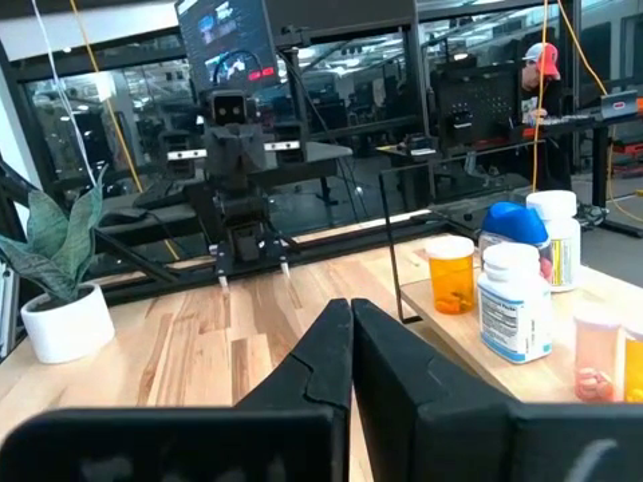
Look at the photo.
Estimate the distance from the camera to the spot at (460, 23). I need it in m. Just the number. 3.55
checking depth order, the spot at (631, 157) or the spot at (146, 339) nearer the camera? spot at (146, 339)
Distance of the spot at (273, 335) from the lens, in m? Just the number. 0.54
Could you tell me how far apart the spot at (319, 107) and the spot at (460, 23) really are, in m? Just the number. 1.34
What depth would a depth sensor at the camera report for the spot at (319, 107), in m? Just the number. 3.55
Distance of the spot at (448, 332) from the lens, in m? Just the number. 0.40
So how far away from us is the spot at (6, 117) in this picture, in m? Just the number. 3.13
